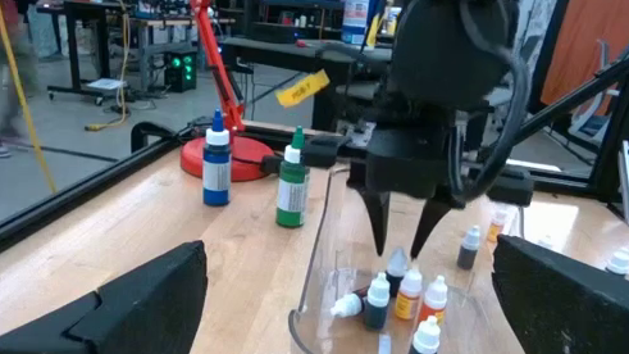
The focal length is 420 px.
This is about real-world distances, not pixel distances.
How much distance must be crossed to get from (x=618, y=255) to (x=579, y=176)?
27.3 centimetres

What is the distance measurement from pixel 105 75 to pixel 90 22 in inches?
17.20

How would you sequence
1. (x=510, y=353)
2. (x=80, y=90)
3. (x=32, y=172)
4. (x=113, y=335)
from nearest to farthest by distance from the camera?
1. (x=113, y=335)
2. (x=510, y=353)
3. (x=32, y=172)
4. (x=80, y=90)

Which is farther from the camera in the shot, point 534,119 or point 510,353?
point 534,119

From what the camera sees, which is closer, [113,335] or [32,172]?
[113,335]

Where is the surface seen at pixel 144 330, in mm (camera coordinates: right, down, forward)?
(-30, 27, 73)

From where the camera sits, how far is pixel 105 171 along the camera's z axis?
0.532 metres

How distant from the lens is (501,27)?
214mm

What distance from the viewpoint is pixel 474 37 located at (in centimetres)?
20.9

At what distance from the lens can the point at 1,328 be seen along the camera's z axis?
29.9cm

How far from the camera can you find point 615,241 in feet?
1.761

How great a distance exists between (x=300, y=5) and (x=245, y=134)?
0.706 metres

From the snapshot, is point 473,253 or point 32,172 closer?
point 473,253

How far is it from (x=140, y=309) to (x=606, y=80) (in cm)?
75.0

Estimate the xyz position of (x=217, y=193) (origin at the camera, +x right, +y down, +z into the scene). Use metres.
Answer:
(-0.119, 0.020, 0.505)

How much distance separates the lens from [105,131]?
2.869 meters

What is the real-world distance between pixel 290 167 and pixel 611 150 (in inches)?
20.59

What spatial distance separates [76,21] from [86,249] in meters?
3.703

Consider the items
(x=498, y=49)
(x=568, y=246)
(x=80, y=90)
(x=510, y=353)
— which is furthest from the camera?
(x=80, y=90)

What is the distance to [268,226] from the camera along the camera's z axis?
0.479 meters

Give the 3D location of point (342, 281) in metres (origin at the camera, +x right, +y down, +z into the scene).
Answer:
(0.027, 0.100, 0.397)

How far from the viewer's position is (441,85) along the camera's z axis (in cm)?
22.2

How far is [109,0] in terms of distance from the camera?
335.8 cm
